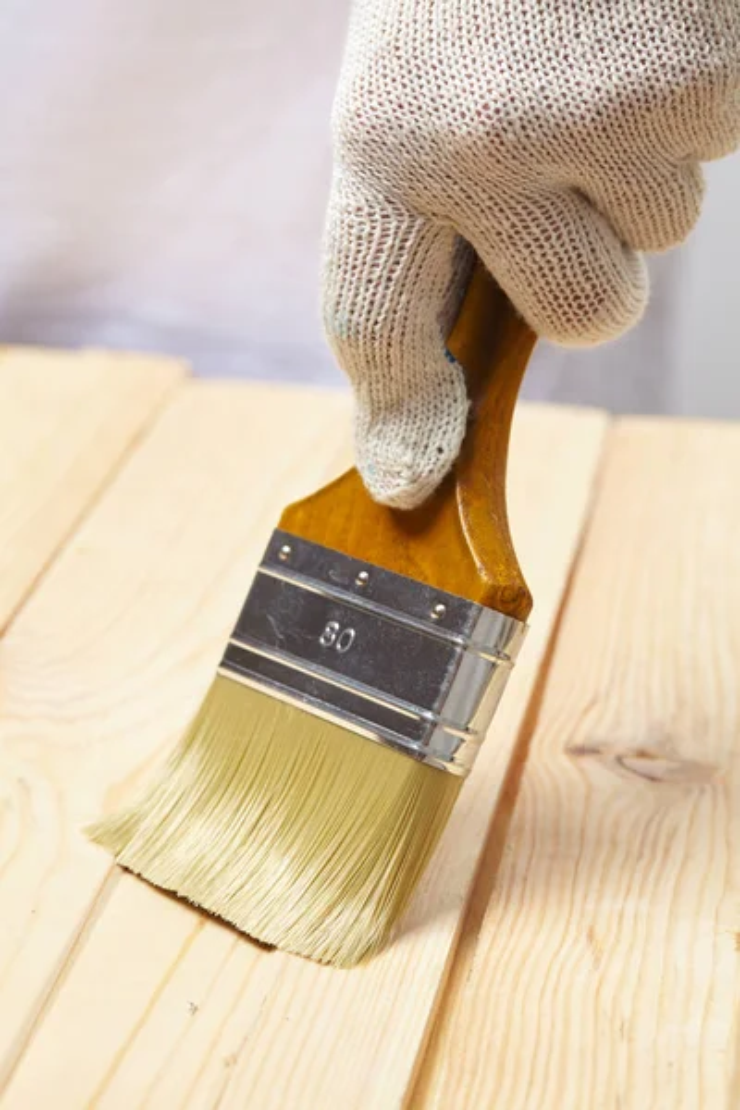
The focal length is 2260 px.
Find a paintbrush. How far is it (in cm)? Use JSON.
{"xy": [350, 690], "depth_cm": 58.5}
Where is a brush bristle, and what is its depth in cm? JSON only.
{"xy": [285, 827], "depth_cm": 58.9}
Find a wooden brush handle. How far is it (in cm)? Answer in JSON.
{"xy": [465, 496], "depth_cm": 58.5}
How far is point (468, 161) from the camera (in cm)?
54.2
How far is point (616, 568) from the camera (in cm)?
74.0
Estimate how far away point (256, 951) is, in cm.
57.0
